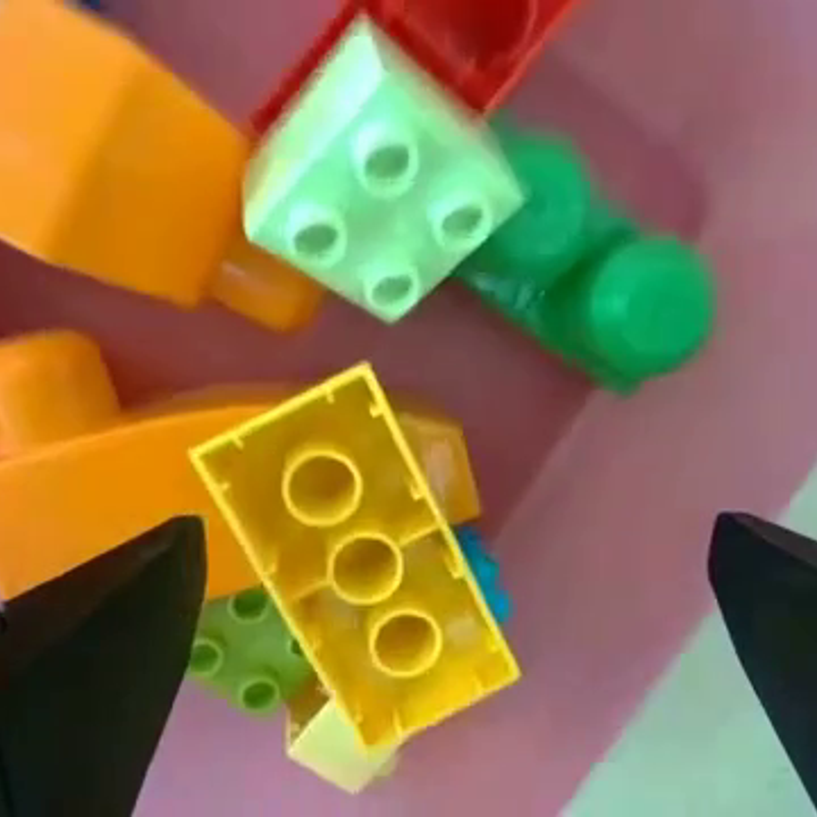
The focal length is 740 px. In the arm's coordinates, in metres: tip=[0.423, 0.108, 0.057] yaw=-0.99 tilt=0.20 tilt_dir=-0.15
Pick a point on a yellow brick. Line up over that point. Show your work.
Yellow brick: pixel (357, 557)
Spot straight below the gripper: (443, 508)
Offset right in the picture ≈ -0.015 m
Offset up in the picture ≈ -0.010 m
Picture right, in the arm's axes = (cos(yaw), sin(yaw)) = (cos(-0.99), sin(-0.99)) = (0.549, -0.836)
Picture up, in the arm's axes = (-sin(yaw), cos(yaw)) = (0.836, 0.549)
Move = offset right × picture right + offset up × picture up = -0.015 × (0.549, -0.836) + (-0.010) × (0.836, 0.549) = (-0.017, 0.007) m
New position = tip + move = (0.423, 0.108) + (-0.017, 0.007) = (0.406, 0.115) m
Length of the move = √((-0.017)² + 0.007²) = 0.018 m
Lined up before moving (within 0.02 m)? 0.018 < 0.02, so yes
